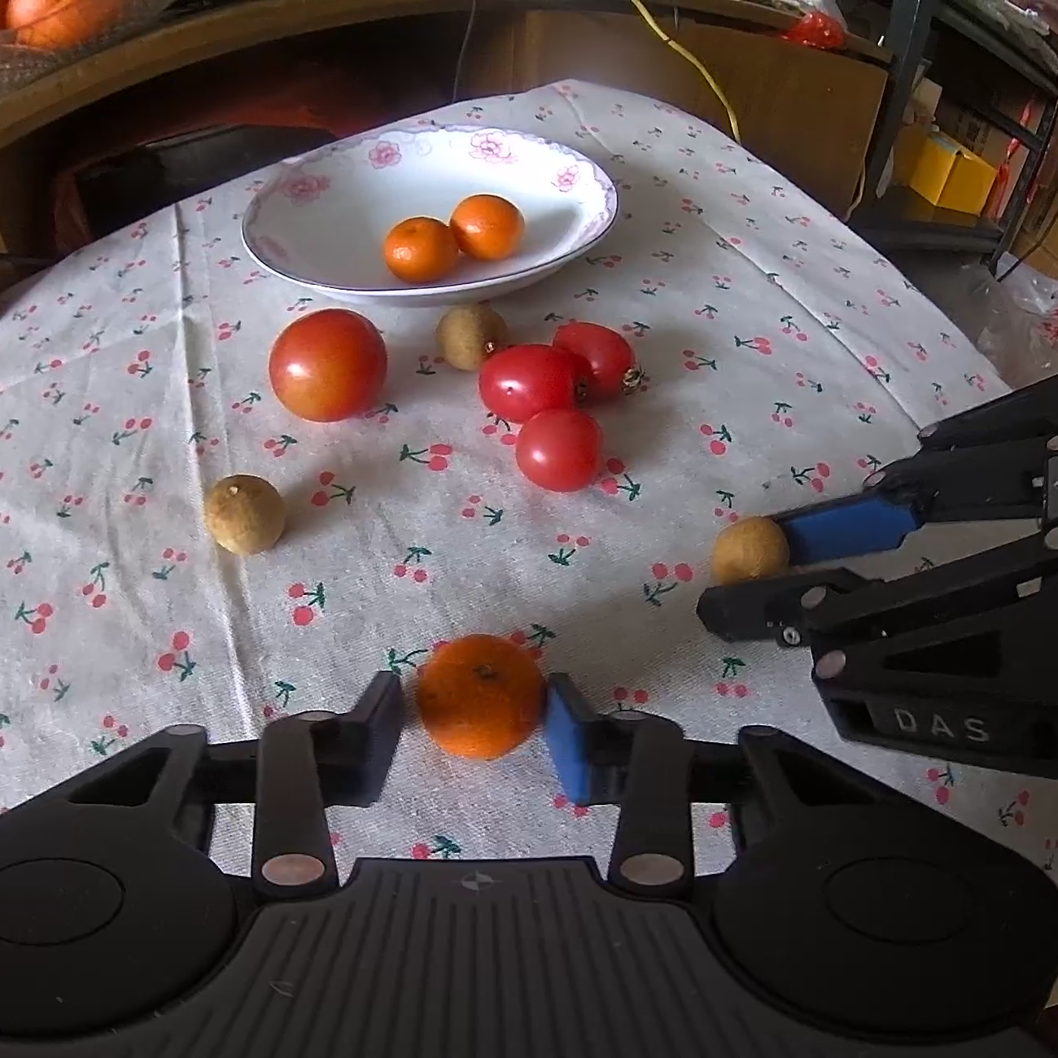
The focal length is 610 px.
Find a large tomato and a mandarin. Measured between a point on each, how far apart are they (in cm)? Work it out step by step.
Large tomato: at (327, 365), depth ≈ 19.7 cm
Mandarin: at (478, 695), depth ≈ 13.9 cm
Gap across the image ≈ 11.0 cm
Depth gap = 19.7 - 13.9 = 5.8 cm
Straight-line distance = sqrt(gap across the image^2 + depth gap^2) = sqrt(11.0^2 + 5.8^2) = 12.4 cm
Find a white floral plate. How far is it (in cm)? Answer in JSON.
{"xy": [592, 212], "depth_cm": 26.3}
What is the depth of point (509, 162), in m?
0.304
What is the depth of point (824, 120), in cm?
43.7
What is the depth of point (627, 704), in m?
0.169
